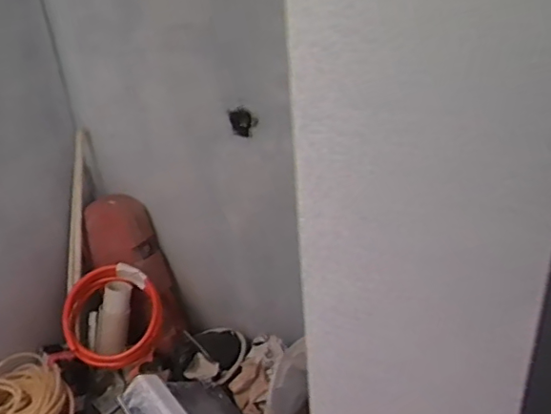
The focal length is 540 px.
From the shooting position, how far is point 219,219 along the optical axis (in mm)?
1521

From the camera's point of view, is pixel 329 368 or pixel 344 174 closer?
pixel 344 174

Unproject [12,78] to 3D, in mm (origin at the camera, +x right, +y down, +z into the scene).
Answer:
(-681, -332, 1404)

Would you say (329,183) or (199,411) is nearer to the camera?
(329,183)

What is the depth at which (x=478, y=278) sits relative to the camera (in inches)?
11.32

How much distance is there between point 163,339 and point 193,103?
2.480 feet

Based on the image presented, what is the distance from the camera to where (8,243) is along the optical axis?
1.44 metres

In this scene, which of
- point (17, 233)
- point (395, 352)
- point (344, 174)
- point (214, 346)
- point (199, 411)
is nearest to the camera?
point (344, 174)

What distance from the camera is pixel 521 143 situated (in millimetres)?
243

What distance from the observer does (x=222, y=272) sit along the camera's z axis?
1.62 metres

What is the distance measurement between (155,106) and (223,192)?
285 millimetres

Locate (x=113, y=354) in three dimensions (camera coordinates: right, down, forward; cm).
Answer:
(-46.6, 42.4, 156.1)

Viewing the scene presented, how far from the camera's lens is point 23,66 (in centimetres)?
142.6

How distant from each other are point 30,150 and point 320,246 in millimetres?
1353

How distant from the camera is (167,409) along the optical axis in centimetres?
121.4

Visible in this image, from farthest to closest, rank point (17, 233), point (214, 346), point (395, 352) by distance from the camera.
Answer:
1. point (214, 346)
2. point (17, 233)
3. point (395, 352)

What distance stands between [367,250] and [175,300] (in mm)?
1493

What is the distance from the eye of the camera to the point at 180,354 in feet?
4.98

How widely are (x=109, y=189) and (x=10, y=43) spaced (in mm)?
488

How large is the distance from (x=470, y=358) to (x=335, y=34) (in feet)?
0.64

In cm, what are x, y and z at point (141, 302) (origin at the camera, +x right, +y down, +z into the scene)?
(-39.0, 27.9, 157.6)

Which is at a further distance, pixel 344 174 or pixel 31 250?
pixel 31 250

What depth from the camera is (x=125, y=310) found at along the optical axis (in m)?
1.56
